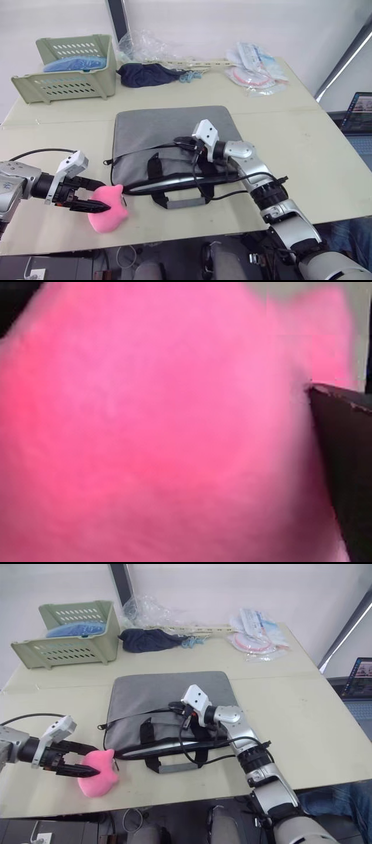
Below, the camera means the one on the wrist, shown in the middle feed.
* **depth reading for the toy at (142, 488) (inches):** 3.3
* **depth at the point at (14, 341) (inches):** 3.3
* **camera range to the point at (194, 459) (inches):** 3.4
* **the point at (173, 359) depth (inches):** 3.4
